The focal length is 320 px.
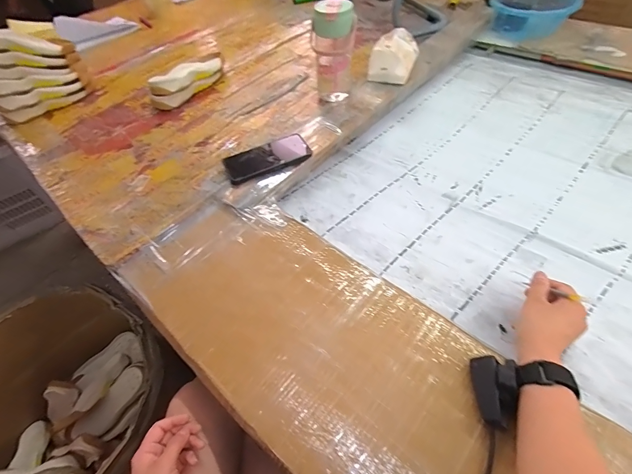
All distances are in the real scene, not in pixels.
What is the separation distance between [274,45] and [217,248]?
2.559 feet

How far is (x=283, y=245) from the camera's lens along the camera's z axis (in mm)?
516

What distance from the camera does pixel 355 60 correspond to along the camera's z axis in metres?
0.91

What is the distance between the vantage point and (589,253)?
51.6 cm

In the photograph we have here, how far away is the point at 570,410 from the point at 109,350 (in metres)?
1.15

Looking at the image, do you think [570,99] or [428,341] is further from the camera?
[570,99]

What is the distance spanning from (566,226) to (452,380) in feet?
1.20

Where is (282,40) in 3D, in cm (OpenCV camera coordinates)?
(-10.9, -62.3, 101.8)

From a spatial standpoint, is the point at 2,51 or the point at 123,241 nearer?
the point at 123,241

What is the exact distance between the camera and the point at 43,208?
1.54 metres

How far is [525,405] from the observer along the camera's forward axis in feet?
1.04

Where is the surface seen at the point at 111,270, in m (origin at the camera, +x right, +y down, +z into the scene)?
(-0.336, 0.055, 0.505)

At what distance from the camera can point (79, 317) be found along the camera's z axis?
34.35 inches

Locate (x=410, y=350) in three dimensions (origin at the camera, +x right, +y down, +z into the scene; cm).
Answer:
(11.9, 14.5, 40.4)

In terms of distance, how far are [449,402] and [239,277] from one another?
0.32 metres

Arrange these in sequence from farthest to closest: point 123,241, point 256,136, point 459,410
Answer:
point 256,136
point 123,241
point 459,410

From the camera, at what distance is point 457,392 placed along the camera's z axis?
1.214 ft

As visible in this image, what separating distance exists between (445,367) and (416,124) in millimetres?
583

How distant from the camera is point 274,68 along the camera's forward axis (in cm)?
89.9

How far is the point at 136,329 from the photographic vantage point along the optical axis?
0.67 meters

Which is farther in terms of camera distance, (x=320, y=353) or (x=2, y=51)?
(x=2, y=51)

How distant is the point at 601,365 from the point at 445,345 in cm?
19.7

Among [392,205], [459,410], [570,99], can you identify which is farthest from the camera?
[570,99]
